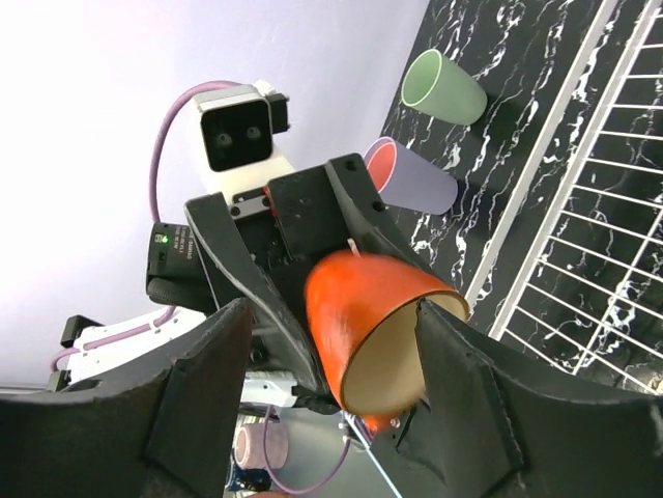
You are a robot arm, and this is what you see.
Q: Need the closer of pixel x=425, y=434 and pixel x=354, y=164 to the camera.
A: pixel x=354, y=164
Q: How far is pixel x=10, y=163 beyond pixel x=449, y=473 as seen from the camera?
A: Just about 0.525m.
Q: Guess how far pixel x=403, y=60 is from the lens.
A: About 0.811m from the camera.
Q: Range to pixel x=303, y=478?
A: 0.754m from the camera.
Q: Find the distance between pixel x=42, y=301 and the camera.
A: About 0.702m.
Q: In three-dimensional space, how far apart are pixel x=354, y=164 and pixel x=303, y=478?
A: Around 0.697m, point to point.
